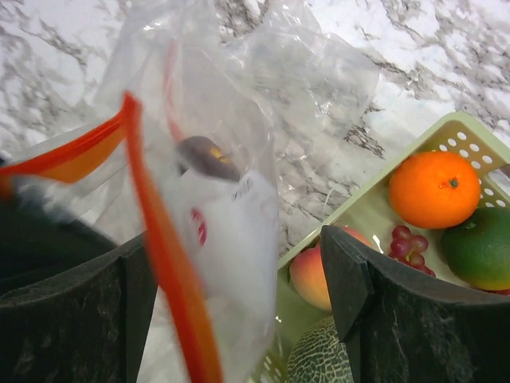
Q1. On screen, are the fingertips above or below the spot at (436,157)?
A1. Below.

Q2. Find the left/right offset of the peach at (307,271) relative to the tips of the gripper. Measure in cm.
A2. 5.3 cm right.

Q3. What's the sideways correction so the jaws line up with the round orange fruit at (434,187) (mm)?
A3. 161 mm right.

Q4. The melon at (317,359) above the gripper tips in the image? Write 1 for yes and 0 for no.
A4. 0.

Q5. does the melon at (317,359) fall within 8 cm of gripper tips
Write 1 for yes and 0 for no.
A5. 0

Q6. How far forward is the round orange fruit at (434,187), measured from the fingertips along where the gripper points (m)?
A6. Around 0.091 m.

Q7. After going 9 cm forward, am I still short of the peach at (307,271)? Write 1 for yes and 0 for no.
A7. 0

